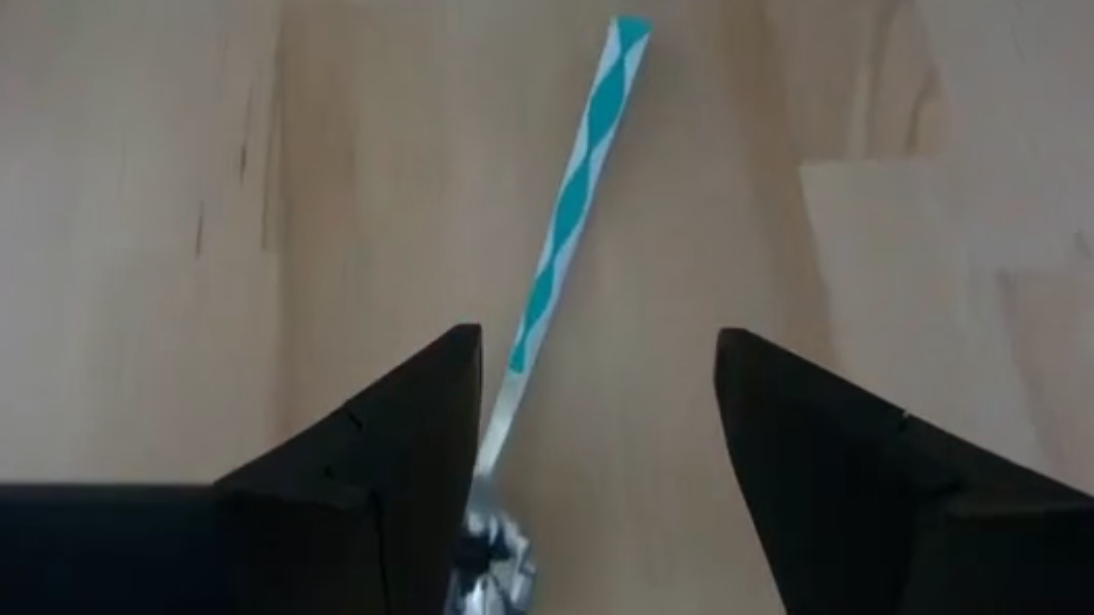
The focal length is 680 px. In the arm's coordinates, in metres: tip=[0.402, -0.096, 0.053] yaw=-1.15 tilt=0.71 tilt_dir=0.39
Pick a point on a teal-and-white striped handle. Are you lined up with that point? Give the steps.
Teal-and-white striped handle: at (632, 30)
Where the gripper would land if it went straight down: (589, 408)
Error right in the picture: about 0.013 m
Error up in the picture: about 0.095 m
Picture right, in the arm's axes = (cos(yaw), sin(yaw)) = (cos(-1.15), sin(-1.15)) = (0.408, -0.913)
Picture up, in the arm's axes = (-sin(yaw), cos(yaw)) = (0.913, 0.408)
Move = error right * picture right + error up * picture up = 0.013 * (0.408, -0.913) + 0.095 * (0.913, 0.408) = (0.092, 0.027) m
Target = tip + move = (0.402, -0.096) + (0.092, 0.027) = (0.494, -0.069) m
Distance to move = sqrt(0.092^2 + 0.027^2) = 0.096 m
Lined up (within 0.02 m)? 0.096 >= 0.02, so no
